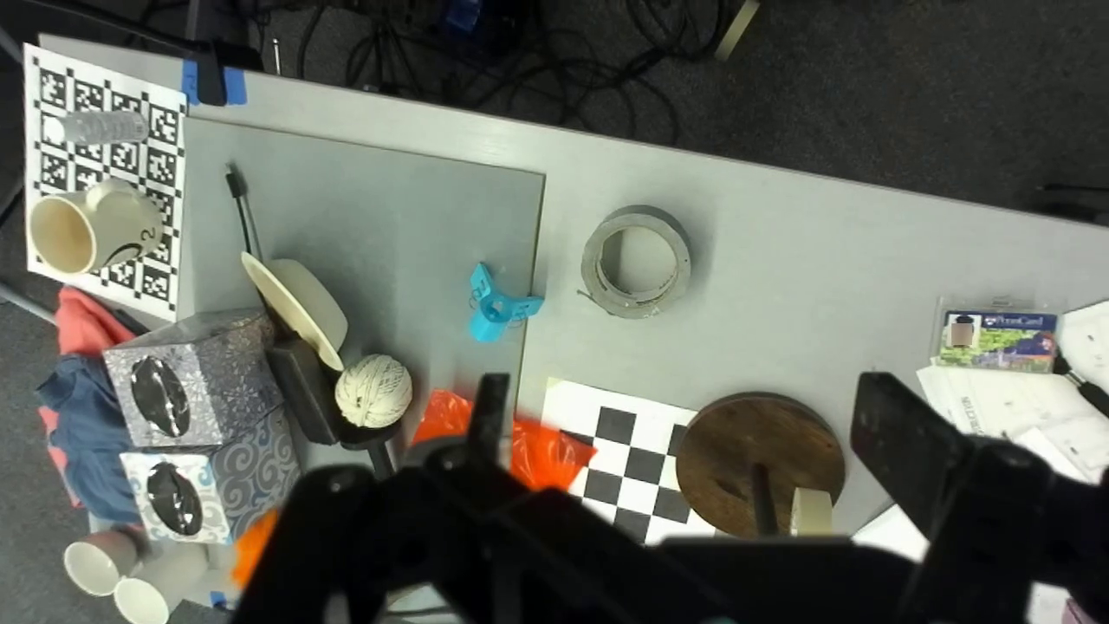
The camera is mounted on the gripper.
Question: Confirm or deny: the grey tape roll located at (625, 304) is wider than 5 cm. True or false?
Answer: true

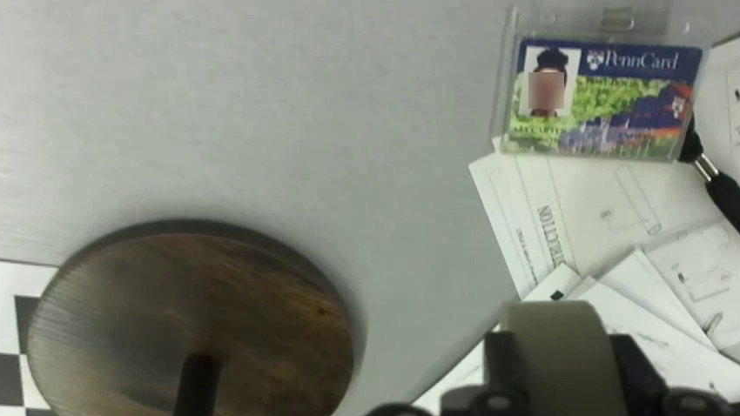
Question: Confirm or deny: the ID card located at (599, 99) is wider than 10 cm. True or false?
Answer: false

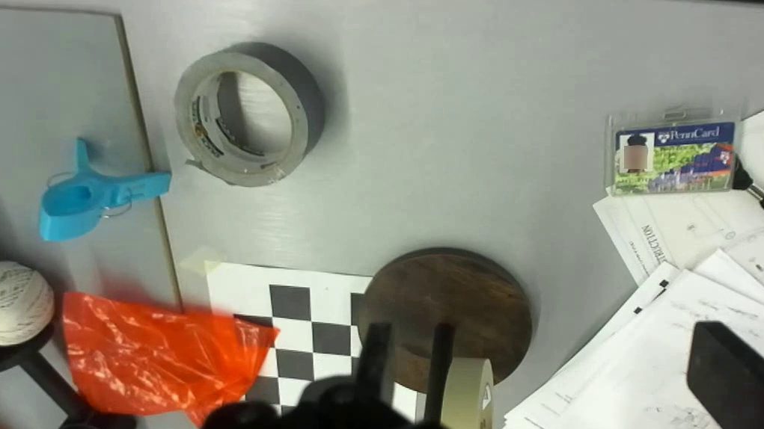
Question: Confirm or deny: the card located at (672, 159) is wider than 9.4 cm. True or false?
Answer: false

